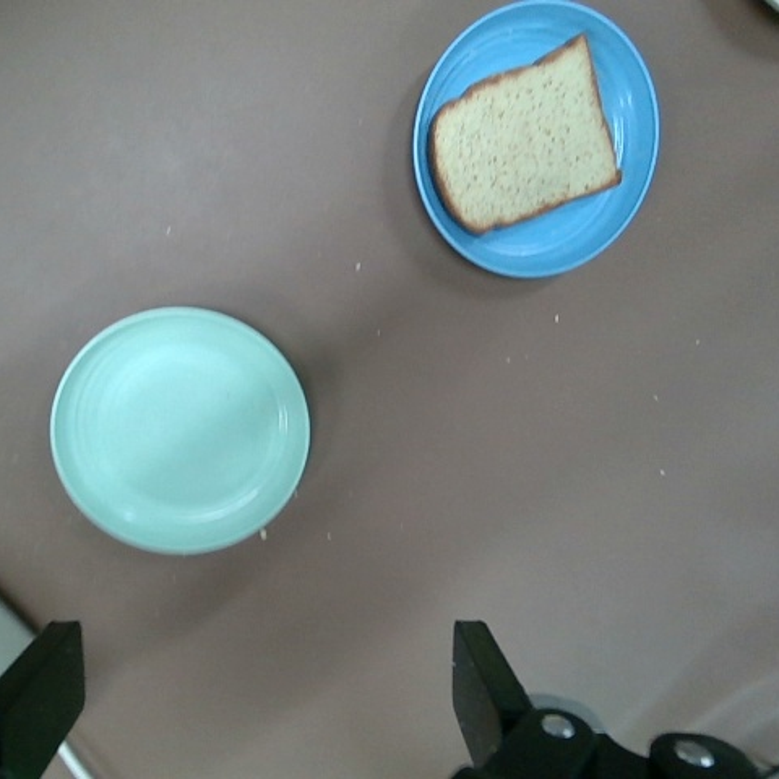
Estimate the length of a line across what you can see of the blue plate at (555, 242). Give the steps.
Physical size ≈ 19.8 cm
Opposite edges: (414, 138), (658, 138)
Size in pixels = 658 - 414 = 244 px
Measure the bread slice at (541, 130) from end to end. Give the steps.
Physical size ≈ 13.9 cm
Opposite edges: (434, 172), (601, 108)
Size in pixels = √((601 - 434)² + (172 - 108)²) = 179 px
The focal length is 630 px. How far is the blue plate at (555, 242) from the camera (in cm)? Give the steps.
Distance from the camera = focal length × physical size / size in pixels = 630 × 19.8 / 244 = 51.1 cm
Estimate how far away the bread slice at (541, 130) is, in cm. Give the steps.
Distance from the camera = focal length × physical size / size in pixels = 630 × 13.9 / 179 = 48.9 cm
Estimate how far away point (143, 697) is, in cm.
56.8
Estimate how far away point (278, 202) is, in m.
0.481
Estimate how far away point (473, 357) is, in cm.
53.4
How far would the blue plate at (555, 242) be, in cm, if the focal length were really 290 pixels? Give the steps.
Distance from the camera = focal length × physical size / size in pixels = 290 × 19.8 / 244 = 23.5 cm
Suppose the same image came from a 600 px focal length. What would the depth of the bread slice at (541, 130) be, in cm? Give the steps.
Distance from the camera = focal length × physical size / size in pixels = 600 × 13.9 / 179 = 46.6 cm
